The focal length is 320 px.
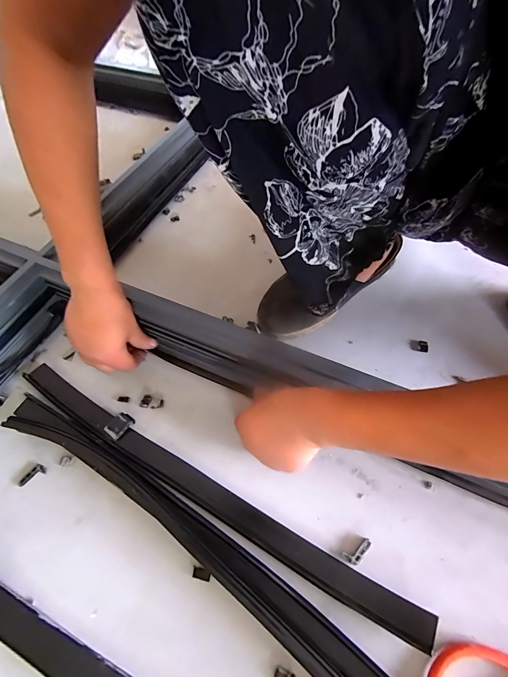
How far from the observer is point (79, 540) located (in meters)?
0.338

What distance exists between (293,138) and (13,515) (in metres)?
0.462

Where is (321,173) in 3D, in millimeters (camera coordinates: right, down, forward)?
(38, -94, 180)

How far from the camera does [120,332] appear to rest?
374 millimetres

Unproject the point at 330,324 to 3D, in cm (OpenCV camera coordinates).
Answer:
(11.3, -2.0, 47.0)

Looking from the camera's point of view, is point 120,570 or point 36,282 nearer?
point 120,570

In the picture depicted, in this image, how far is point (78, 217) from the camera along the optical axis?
0.307 metres

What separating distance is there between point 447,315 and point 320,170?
0.396m

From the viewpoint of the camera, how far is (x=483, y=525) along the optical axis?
0.339 m

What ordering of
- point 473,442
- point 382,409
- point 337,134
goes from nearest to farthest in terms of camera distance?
point 337,134, point 473,442, point 382,409

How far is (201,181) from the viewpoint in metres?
0.663

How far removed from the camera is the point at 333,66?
5.13 inches

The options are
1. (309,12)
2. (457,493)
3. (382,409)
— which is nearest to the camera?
(309,12)

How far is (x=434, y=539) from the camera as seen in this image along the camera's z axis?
13.03 inches

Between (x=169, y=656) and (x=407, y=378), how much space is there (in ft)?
1.278

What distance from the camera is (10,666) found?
30.3cm

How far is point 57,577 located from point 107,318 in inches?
10.60

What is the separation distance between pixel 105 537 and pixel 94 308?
0.245 m

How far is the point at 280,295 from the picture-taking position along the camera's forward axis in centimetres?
45.4

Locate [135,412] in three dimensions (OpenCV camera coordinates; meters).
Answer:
(-0.155, 0.096, 0.413)

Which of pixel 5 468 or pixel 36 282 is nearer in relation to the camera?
pixel 5 468

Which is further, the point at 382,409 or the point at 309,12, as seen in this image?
the point at 382,409

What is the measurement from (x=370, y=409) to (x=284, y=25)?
231mm
